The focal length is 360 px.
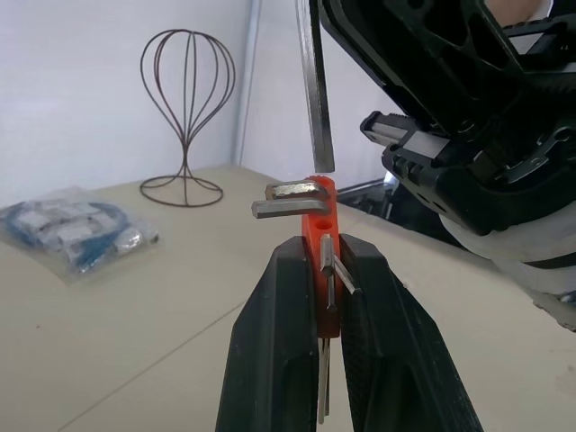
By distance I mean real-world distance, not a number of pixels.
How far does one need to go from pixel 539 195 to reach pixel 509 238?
0.71 inches

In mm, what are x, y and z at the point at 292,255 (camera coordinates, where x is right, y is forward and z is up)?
(1, 80, -8)

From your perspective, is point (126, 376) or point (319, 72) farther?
point (126, 376)

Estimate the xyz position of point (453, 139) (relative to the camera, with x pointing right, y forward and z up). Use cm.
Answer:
(4.7, 10.1, 2.2)

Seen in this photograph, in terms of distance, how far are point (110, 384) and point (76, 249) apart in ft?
0.65

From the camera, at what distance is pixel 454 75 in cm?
8.5

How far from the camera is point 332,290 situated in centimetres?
7.8

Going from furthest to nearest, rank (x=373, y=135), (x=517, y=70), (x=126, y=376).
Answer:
(x=126, y=376) > (x=373, y=135) > (x=517, y=70)

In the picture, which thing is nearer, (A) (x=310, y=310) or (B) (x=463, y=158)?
(A) (x=310, y=310)

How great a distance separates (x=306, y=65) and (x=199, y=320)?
336 millimetres

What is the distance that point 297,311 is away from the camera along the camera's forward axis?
0.06m

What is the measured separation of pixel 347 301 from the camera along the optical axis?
0.07 m

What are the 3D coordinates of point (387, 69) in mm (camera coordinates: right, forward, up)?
(25, 87, 36)

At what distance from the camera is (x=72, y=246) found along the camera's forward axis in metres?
0.42

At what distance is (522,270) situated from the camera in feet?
0.45

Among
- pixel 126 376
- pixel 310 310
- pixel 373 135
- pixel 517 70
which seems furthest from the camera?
pixel 126 376

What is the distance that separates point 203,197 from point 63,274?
1.029 ft

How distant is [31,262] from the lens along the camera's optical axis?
40.9 cm

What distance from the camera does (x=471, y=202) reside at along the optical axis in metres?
0.11

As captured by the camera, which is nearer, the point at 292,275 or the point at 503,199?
the point at 292,275

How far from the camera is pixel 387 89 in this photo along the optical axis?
103mm

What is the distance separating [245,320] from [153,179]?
699 millimetres

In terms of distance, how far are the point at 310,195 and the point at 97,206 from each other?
20.33 inches
